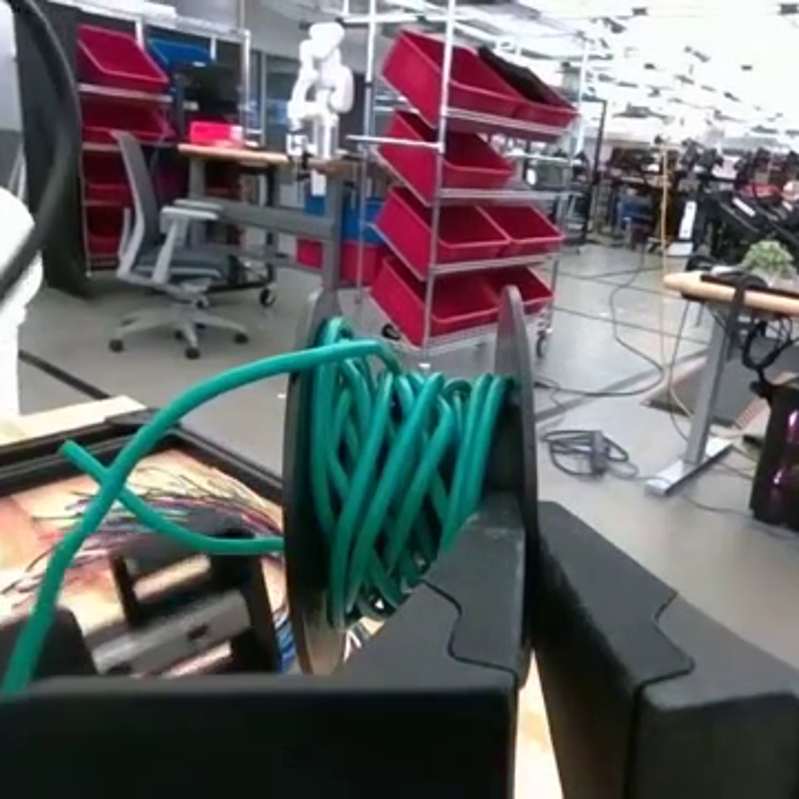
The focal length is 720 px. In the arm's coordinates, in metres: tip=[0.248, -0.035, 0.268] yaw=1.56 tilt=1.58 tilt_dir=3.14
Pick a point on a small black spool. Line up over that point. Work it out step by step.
Small black spool: at (511, 473)
Where the gripper would land: (527, 525)
Offset right in the picture: about -0.003 m
Offset up in the picture: about 0.003 m
Picture right, in the arm's axes = (cos(yaw), sin(yaw)) = (cos(1.56), sin(1.56)) = (0.011, 1.000)
Picture up, in the arm's axes = (-sin(yaw), cos(yaw)) = (-1.000, 0.011)
Move = offset right * picture right + offset up * picture up = -0.003 * (0.011, 1.000) + 0.003 * (-1.000, 0.011) = (-0.003, -0.003) m
Target = tip + move = (0.248, -0.035) + (-0.003, -0.003) = (0.245, -0.038) m
Distance to move = sqrt((-0.003)^2 + (-0.003)^2) = 0.004 m
Lined up to begin with (within 0.02 m)? 0.004 < 0.02, so yes
